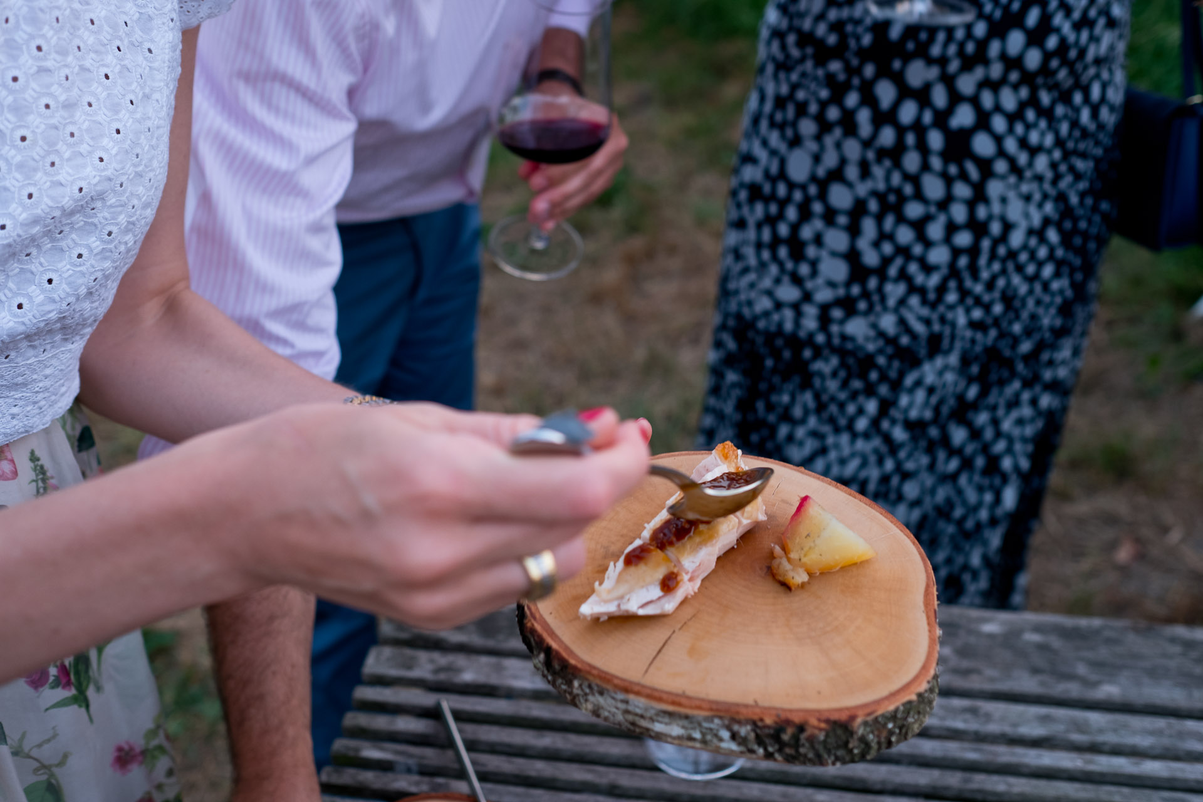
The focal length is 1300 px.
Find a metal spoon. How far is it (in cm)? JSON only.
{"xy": [693, 493], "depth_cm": 71.7}
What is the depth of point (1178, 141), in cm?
105.2
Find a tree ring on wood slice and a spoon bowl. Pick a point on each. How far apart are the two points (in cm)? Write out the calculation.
Tree ring on wood slice: pixel (755, 638), depth ≈ 71.7 cm
Spoon bowl: pixel (712, 494), depth ≈ 72.1 cm
Offset across the image ≈ 8.3 cm
Depth offset = 72.1 - 71.7 = 0.4 cm
Distance = √(offset across the image² + depth offset²) = √(8.3² + 0.4²) = 8.3 cm
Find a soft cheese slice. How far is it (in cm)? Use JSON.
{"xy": [674, 549], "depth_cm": 74.4}
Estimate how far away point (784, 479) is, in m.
0.85
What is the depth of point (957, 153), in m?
1.02
